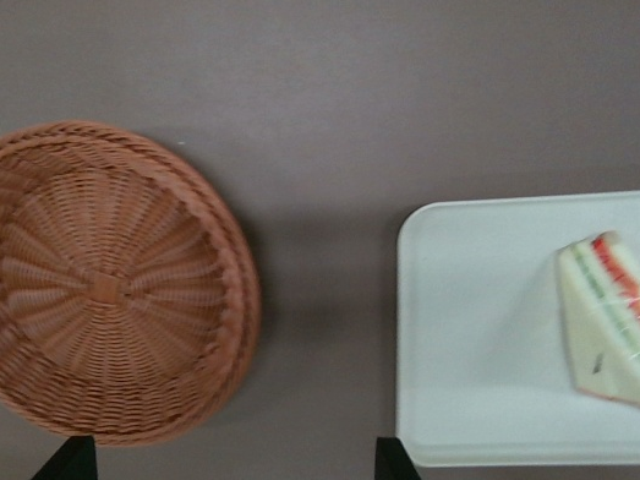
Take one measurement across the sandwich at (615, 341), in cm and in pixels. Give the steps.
Real size: about 14.1 cm
Edge pixels: (600, 234), (624, 402)
Size in pixels = sqrt((624 - 600)^2 + (402 - 234)^2) = 170 px
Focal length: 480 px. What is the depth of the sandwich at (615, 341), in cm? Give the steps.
Depth = focal length * real size / size in pixels = 480 * 14.1 / 170 = 39.8 cm
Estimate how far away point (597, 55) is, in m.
0.37
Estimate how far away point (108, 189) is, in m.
0.42
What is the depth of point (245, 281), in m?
0.39
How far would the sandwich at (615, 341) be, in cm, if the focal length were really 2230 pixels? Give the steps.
Depth = focal length * real size / size in pixels = 2230 * 14.1 / 170 = 185.0 cm
